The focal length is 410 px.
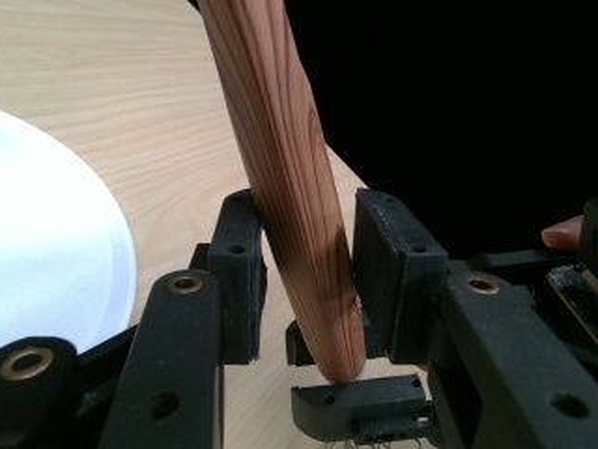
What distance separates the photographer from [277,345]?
0.263m

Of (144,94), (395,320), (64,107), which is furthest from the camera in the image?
(144,94)

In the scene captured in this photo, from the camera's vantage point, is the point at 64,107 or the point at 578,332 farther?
the point at 64,107

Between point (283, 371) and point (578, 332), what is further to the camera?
point (283, 371)

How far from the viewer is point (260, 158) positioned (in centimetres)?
9.0

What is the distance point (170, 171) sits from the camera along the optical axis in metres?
0.301

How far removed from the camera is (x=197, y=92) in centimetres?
38.5

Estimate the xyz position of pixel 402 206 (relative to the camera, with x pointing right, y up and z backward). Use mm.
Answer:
(25, 4, -100)

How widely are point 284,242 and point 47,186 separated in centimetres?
18.6

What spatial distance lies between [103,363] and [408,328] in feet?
0.191

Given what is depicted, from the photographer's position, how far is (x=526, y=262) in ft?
0.521

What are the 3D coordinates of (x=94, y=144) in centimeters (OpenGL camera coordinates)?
(-14.2, 5.5, -27.2)

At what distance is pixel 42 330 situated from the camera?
0.177 metres

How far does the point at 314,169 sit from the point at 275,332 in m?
0.196

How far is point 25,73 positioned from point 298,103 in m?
0.281

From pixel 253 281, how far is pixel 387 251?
2.9 cm

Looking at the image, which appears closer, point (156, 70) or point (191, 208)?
point (191, 208)

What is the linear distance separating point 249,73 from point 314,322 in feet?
0.218

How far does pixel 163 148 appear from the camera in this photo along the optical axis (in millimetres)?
311

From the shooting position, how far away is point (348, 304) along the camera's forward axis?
111mm

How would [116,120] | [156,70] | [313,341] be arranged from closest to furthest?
1. [313,341]
2. [116,120]
3. [156,70]

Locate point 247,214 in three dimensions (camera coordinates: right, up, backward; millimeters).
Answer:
(-13, 2, -97)

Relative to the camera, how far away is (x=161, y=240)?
0.258 meters
